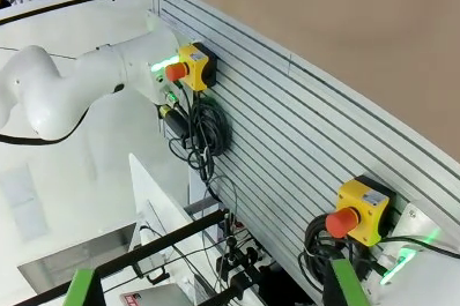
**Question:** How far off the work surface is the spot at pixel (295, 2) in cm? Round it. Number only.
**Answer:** 0

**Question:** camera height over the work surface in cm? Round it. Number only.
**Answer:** 32

